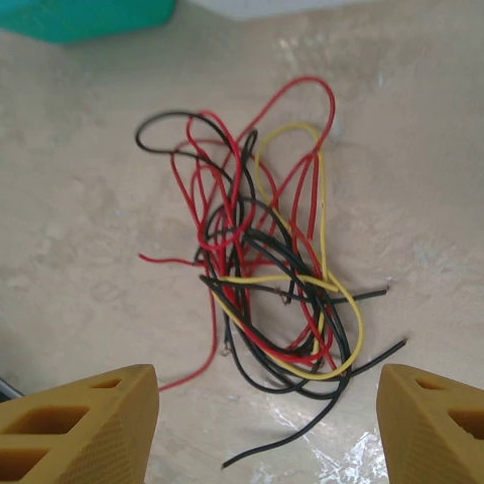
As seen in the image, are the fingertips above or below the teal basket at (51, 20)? below
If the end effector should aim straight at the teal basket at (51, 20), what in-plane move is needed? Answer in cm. 21.0 cm left, 9.0 cm up
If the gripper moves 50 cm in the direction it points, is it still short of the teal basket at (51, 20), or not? no
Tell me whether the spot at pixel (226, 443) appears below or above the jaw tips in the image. below
